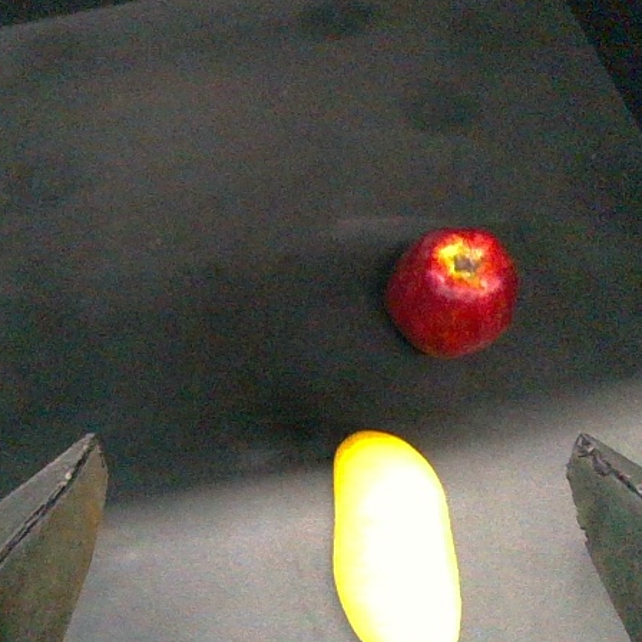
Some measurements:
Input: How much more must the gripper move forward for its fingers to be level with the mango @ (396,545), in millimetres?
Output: That'd be 109 millimetres.
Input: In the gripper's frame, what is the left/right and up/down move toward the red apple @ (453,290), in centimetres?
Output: Go 8.5 centimetres to the right and 6.8 centimetres down.
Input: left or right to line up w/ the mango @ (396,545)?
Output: For the mango @ (396,545), it's right.
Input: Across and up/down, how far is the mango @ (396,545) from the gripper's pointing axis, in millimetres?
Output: Aligning the claw with the mango @ (396,545) in the tool frame takes 49 millimetres to the right and 162 millimetres down.
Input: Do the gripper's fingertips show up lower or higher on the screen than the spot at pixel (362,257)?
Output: In the frame, the gripper's fingertips appear lower than the spot at pixel (362,257).
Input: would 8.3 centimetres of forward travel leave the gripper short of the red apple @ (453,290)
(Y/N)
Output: Y
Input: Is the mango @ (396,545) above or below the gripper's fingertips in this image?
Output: The mango @ (396,545) appears below the gripper's fingertips in the image.
